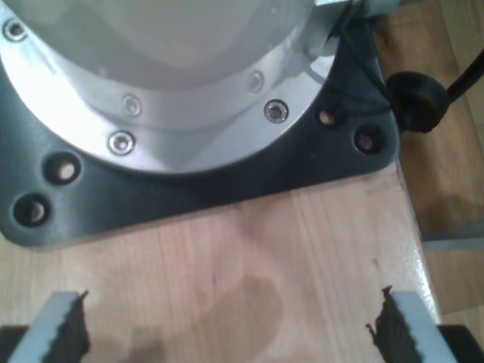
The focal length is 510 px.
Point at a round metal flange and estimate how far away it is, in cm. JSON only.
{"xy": [233, 133], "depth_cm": 15.4}
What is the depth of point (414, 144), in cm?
101.7
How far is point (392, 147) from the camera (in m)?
0.20
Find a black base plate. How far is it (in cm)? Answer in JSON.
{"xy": [108, 198], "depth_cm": 18.2}
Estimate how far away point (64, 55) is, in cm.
9.1
